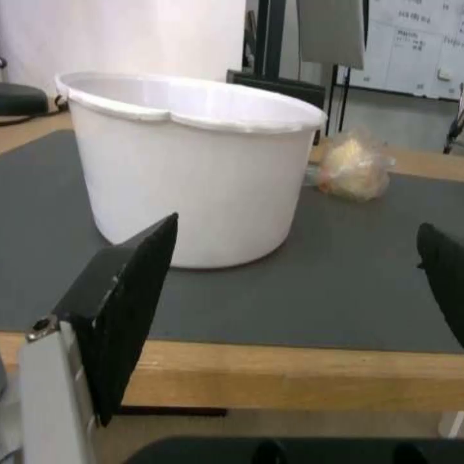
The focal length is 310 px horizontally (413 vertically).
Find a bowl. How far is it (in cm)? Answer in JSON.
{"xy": [189, 162], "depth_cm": 19.9}
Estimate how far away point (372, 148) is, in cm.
42.3
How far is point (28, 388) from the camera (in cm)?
6.2
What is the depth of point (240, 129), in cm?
19.3
